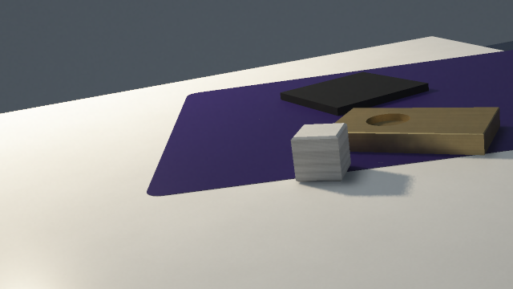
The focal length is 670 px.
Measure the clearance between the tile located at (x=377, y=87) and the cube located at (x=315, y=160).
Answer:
approximately 105 mm
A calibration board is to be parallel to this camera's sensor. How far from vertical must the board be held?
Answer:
approximately 17°
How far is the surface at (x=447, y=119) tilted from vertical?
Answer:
approximately 90°
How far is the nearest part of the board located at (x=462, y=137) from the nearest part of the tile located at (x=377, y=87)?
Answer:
approximately 30 mm
